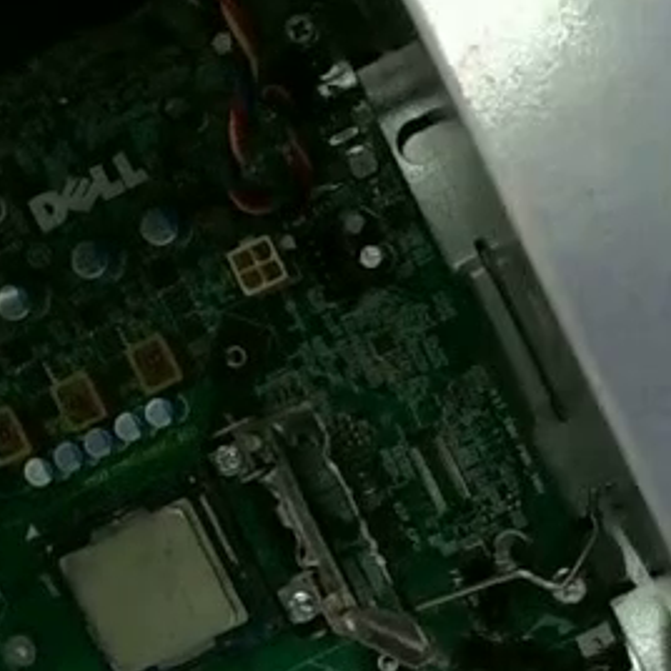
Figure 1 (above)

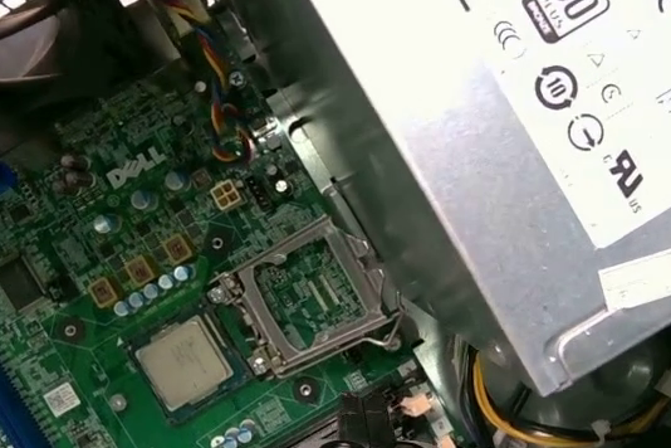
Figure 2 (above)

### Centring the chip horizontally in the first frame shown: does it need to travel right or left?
right

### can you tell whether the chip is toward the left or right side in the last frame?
left

